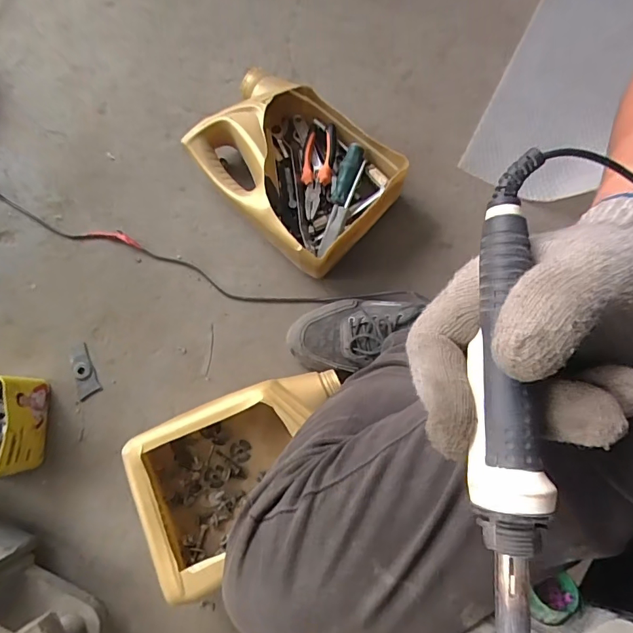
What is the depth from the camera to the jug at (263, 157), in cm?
68.8
